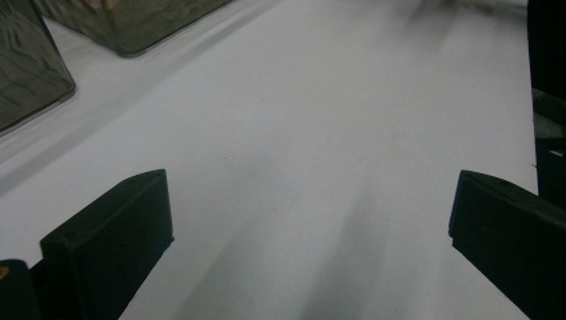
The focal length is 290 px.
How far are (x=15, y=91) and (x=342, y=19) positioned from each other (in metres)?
0.248

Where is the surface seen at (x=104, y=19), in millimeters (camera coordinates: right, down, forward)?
(-109, -86, 175)

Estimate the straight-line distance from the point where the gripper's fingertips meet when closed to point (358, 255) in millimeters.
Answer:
48

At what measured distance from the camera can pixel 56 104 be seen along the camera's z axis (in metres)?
0.160

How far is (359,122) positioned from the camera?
0.615 feet

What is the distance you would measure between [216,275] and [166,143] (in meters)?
0.076

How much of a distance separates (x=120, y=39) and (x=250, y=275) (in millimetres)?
166

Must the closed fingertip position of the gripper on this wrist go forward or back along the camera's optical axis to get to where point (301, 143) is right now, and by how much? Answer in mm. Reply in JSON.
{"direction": "forward", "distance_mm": 56}

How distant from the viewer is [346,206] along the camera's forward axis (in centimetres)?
14.8

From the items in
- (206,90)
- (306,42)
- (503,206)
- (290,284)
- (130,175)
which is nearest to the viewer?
(503,206)

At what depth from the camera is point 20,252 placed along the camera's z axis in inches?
4.46

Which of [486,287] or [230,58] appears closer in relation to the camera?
[486,287]

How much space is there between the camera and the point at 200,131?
0.539 ft

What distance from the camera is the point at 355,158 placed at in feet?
0.551

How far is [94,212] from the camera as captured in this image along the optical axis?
6.1cm

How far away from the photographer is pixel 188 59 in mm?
202

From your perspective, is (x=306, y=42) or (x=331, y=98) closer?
(x=331, y=98)

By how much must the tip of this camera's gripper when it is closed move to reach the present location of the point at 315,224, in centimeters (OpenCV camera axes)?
(0.6, 2.4, 2.6)

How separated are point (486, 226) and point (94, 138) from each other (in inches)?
6.78

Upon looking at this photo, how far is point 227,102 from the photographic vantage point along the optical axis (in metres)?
0.182

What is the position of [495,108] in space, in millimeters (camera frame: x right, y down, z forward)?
(160, -39, 217)

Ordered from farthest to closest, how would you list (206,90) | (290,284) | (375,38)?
(375,38) > (206,90) > (290,284)

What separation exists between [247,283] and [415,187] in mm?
104

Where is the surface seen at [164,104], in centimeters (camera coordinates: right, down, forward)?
(-7.1, -3.3, 17.3)

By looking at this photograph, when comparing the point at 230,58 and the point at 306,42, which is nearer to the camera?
the point at 230,58

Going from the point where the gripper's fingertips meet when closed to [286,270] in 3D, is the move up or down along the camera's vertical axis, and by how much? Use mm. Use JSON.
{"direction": "down", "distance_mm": 40}

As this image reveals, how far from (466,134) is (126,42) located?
0.763ft
